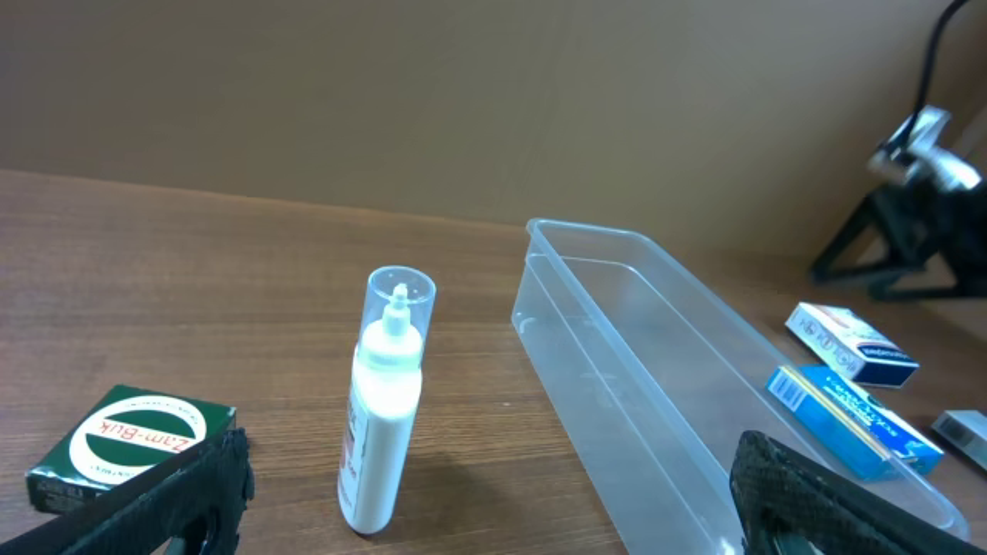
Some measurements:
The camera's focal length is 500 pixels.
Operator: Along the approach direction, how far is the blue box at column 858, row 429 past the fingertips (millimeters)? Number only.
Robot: 153
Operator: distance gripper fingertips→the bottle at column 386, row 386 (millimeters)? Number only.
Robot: 129
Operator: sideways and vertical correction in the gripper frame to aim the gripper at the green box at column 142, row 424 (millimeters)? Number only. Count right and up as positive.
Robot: [-180, -106]
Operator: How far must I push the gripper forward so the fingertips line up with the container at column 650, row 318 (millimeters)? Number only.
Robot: 335
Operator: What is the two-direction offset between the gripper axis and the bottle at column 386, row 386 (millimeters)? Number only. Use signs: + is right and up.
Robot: [-46, -64]
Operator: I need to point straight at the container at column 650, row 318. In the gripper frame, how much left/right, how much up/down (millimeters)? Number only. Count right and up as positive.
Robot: [145, -168]
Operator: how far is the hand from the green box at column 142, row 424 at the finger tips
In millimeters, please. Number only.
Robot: 243
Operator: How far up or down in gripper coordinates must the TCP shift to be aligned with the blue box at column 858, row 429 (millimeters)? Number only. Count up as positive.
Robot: -136
